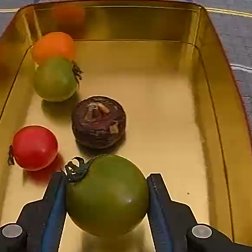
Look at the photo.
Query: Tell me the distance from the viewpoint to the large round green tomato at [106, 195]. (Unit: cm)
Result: 9.8 cm
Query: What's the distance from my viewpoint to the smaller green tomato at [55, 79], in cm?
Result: 19.9 cm
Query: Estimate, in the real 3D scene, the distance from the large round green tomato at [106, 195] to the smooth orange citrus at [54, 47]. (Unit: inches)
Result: 6.2 in
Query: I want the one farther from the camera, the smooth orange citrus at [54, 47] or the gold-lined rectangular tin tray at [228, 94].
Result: the smooth orange citrus
